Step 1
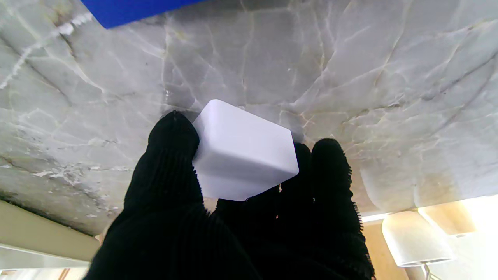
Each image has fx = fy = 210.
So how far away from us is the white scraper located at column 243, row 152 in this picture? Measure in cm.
9.3
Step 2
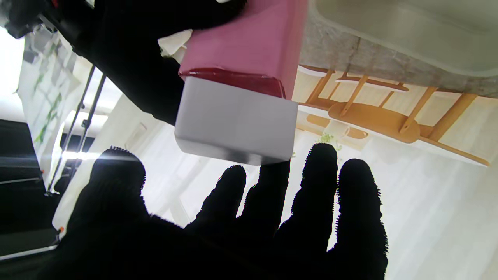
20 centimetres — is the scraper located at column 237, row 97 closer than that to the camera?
Yes.
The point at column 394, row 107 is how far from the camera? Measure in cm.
42.3
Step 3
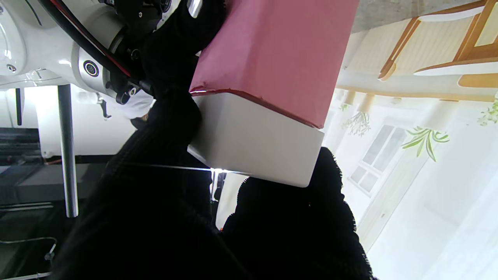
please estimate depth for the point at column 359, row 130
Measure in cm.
55.4
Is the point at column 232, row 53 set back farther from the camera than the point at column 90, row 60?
No.
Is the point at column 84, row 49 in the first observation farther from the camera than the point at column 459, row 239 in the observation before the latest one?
No.
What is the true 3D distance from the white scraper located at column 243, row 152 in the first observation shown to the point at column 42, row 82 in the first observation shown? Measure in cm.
9.4
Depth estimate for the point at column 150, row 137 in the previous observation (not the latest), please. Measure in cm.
91.2
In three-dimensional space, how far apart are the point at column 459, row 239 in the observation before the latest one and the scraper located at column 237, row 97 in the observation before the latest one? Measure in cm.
38.4
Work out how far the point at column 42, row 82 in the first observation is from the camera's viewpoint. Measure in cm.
9.2
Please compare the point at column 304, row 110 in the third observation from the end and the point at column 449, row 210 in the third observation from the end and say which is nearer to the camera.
point at column 304, row 110 in the third observation from the end
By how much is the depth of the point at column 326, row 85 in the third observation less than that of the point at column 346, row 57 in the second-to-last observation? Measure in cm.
35.3
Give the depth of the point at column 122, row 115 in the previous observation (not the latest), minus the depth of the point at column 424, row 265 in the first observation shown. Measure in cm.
75.2
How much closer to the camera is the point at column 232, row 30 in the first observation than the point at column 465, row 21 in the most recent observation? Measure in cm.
30.3
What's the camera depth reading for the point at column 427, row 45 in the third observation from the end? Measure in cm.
8.9
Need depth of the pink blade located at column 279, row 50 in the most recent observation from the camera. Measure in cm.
8.8
